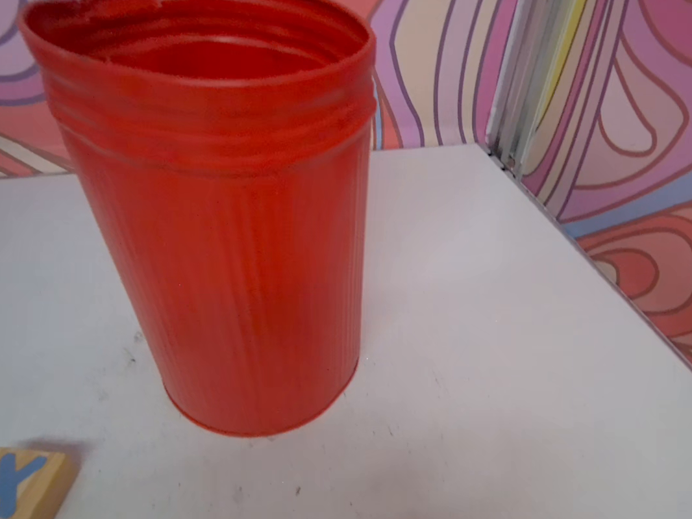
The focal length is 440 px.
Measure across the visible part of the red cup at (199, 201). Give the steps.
True span ≈ 9.4 cm
Edges: (104, 237), (369, 138)
Apparent span = √((369 - 104)² + (237 - 138)²) = 283 px
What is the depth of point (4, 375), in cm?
22.1
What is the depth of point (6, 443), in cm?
19.9
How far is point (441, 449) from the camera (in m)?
0.223
